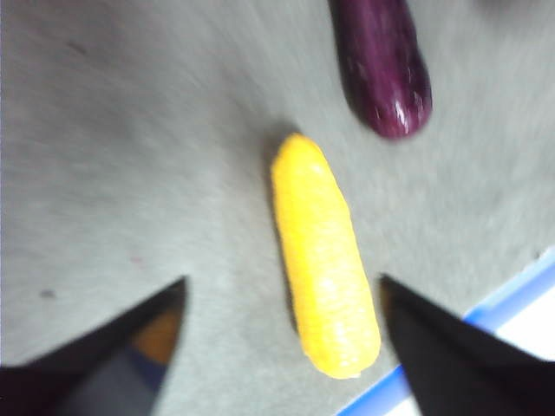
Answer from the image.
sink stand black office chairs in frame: NO.
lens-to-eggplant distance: 8.7 inches.
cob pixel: (323, 251)
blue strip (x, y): (521, 295)
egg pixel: Not visible.
